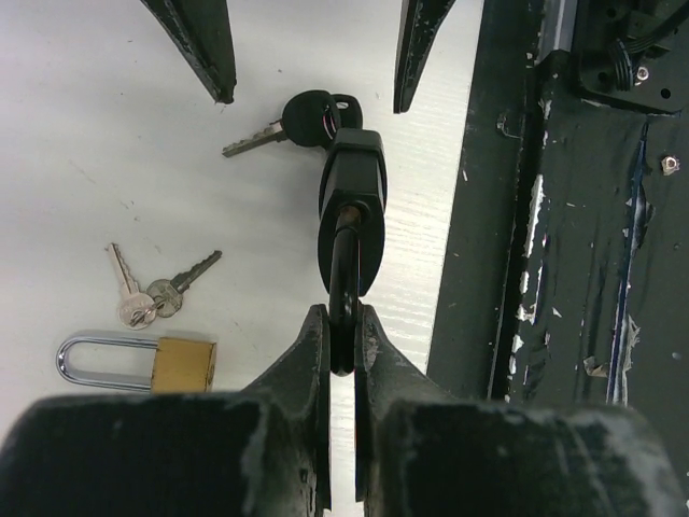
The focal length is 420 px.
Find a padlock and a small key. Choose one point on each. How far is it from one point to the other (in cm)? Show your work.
Padlock: at (185, 361), depth ≈ 19.7 cm
Small key: at (166, 293), depth ≈ 20.8 cm
Offset in the image plane ≈ 3.4 cm
Depth offset = 20.8 - 19.7 = 1.1 cm
Straight-line distance = √(offset in the image plane² + depth offset²) = √(3.4² + 1.1²) = 3.6 cm
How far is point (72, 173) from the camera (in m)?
0.208
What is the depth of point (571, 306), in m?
0.233
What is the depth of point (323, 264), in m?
0.162
